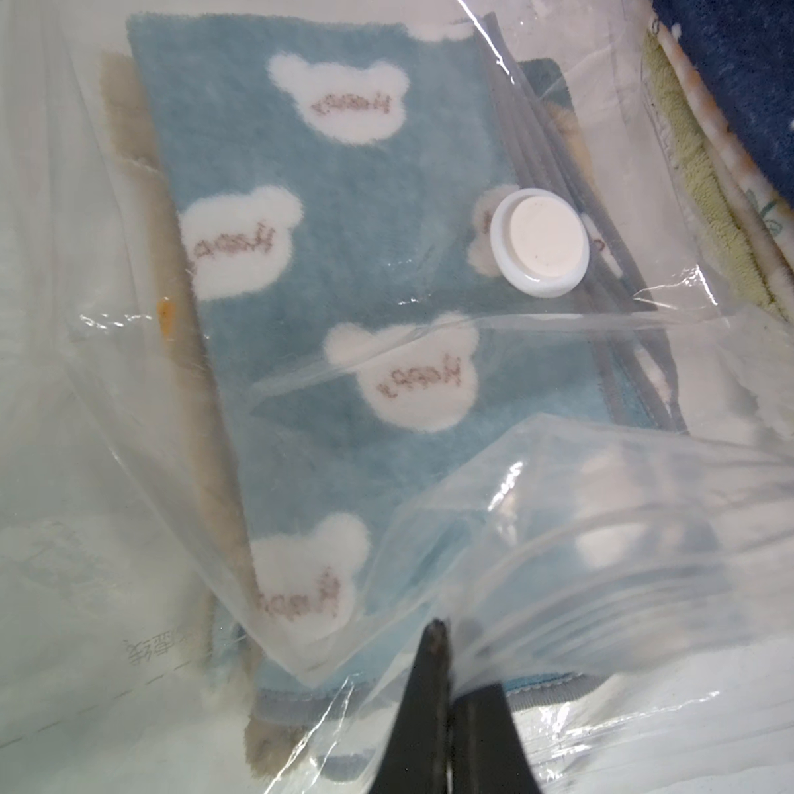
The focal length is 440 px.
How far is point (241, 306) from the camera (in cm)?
18.0
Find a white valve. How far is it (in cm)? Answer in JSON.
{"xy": [540, 243], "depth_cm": 19.5}
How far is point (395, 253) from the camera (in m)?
0.184
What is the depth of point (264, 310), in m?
0.178
